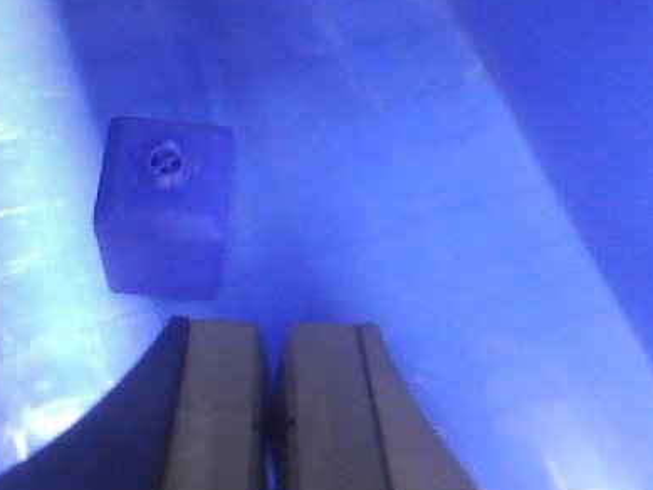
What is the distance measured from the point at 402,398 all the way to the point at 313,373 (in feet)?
0.035

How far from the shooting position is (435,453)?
0.293 feet

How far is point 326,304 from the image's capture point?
0.350 m

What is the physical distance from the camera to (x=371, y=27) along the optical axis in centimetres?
40.8

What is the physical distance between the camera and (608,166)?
0.347m

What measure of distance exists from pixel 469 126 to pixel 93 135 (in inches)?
6.86

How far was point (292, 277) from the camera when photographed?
352 millimetres

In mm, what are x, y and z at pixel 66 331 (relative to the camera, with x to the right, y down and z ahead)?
(-104, 35, 327)

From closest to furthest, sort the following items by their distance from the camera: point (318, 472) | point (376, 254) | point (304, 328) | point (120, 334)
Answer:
point (318, 472) → point (304, 328) → point (120, 334) → point (376, 254)

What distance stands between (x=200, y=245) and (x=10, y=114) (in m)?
0.139

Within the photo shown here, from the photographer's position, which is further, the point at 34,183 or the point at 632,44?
the point at 34,183

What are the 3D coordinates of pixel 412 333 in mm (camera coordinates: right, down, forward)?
(35, 36, 350)

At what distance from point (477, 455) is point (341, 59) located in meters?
0.190

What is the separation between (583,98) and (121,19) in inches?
8.52

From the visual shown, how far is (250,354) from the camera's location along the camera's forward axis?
0.104 metres

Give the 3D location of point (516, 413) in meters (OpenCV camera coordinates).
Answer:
(0.074, 0.066, 0.342)

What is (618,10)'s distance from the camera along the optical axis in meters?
0.315

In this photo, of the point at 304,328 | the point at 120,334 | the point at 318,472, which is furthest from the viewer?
the point at 120,334

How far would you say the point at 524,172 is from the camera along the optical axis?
38.5 centimetres

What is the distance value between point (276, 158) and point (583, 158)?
13.1 centimetres

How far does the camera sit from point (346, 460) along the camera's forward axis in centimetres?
8.6

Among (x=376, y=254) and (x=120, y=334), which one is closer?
(x=120, y=334)

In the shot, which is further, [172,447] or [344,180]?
[344,180]
